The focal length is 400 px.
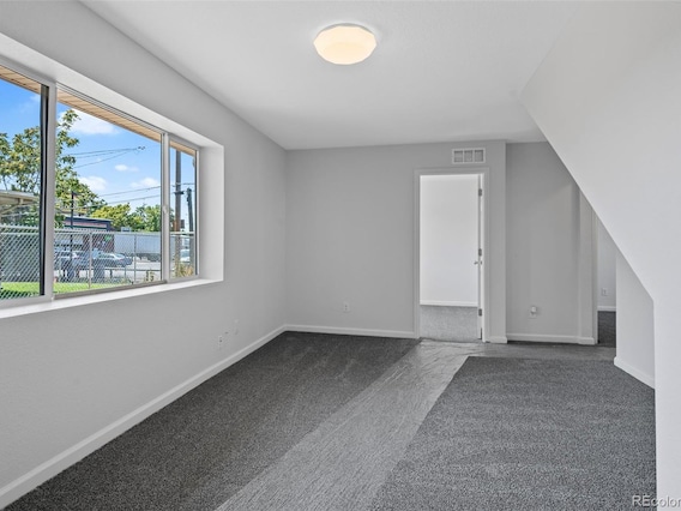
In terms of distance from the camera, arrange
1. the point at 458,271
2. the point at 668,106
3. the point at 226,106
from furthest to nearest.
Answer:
the point at 458,271 > the point at 226,106 > the point at 668,106

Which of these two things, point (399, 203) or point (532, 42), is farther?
point (399, 203)

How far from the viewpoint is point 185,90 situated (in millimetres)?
3016

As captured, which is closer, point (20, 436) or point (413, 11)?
point (20, 436)

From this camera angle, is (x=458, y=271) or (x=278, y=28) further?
(x=458, y=271)

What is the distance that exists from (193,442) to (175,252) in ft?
5.33

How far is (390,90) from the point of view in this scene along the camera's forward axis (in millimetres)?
3319

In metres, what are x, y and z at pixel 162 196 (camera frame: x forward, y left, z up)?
(3.16, 1.44, 0.48)

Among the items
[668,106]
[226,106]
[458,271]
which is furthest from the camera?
[458,271]

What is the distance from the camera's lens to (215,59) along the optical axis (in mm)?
2723

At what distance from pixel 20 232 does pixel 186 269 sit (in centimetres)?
158

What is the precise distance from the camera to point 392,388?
330cm

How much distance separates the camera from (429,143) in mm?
5018

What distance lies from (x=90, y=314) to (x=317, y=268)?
3.36m

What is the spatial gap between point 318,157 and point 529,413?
12.6 feet

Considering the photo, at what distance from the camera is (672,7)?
1450mm

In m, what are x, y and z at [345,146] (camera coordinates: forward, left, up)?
(5.21, -0.06, 1.42)

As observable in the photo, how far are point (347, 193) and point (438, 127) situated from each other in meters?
1.43

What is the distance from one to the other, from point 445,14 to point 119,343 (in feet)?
8.91

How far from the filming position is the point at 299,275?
5385mm

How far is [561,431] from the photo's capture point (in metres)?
2.56

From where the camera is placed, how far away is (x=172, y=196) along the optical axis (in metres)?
3.28

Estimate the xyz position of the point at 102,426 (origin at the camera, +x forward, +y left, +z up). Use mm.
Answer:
(2271, 1396, -1001)
